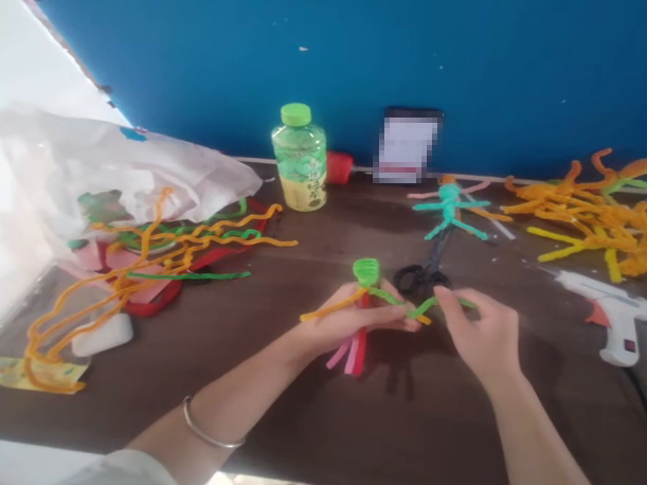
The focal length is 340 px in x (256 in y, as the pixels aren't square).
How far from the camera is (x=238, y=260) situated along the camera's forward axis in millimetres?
453

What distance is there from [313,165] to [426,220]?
210 mm

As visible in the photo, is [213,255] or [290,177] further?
[213,255]

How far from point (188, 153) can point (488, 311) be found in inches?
16.44

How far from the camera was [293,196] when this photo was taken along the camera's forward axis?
462 mm

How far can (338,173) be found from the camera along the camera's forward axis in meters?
0.489

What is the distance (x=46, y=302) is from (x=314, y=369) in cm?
33.2

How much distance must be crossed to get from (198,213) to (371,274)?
0.876 feet

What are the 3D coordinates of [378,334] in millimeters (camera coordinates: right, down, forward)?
(64, 134, 406)

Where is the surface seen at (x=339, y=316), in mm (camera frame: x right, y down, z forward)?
(16, 92, 345)

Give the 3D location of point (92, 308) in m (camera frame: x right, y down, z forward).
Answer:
(-0.262, 0.095, 0.414)

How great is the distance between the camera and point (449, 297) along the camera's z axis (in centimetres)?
33.6

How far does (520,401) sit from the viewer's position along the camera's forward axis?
1.021 ft

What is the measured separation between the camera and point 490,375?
0.321 metres

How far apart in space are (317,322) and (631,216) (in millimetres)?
462

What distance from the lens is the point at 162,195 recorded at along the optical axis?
44.3 centimetres

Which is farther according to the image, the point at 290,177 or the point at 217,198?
the point at 217,198

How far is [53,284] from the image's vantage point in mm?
444

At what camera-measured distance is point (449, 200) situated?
488 mm

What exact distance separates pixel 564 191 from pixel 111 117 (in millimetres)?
679
